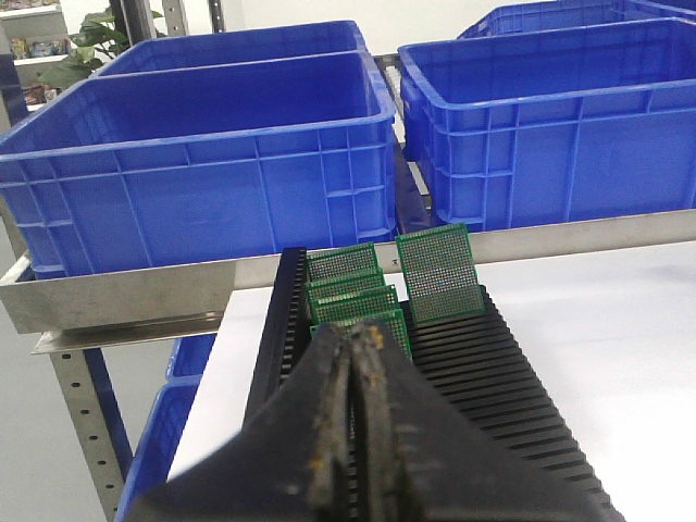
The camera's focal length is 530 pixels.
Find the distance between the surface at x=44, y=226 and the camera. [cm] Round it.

Roughly 56 cm

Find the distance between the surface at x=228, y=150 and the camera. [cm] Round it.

Roughly 53 cm

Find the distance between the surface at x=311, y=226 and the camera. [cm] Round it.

Roughly 59 cm

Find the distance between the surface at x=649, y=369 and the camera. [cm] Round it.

Roughly 40 cm

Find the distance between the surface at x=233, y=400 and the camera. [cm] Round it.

Roughly 42 cm

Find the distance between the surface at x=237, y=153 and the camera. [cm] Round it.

Roughly 54 cm

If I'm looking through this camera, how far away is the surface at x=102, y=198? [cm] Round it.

Roughly 55 cm

